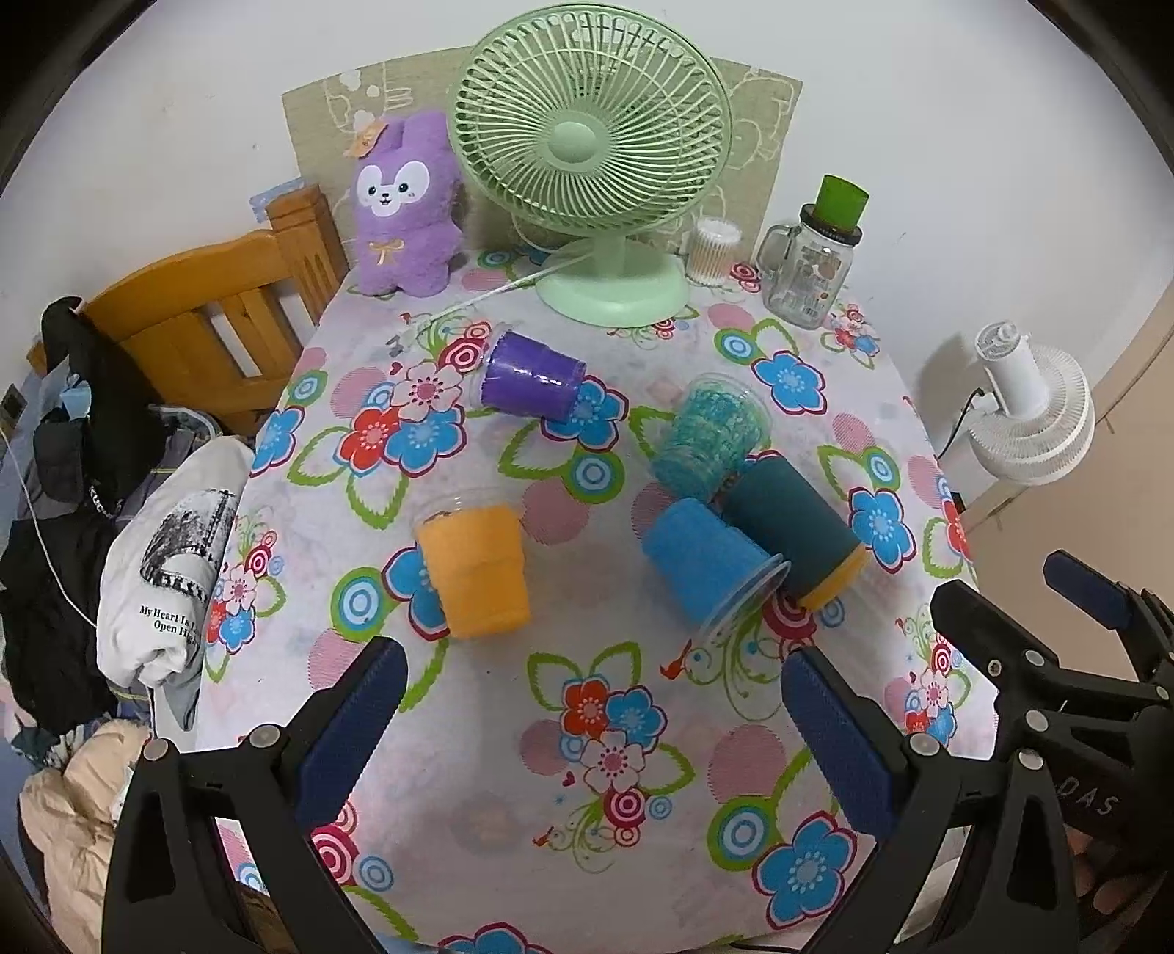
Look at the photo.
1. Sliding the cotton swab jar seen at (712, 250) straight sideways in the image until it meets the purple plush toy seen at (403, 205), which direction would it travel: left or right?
left
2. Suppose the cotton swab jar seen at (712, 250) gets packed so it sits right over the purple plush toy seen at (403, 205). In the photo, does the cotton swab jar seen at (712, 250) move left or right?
left
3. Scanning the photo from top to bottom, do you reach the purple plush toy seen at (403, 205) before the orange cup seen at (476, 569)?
yes
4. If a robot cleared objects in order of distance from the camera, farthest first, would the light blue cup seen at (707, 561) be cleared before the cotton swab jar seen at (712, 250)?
no
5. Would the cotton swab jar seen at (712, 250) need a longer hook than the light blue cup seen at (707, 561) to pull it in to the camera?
yes
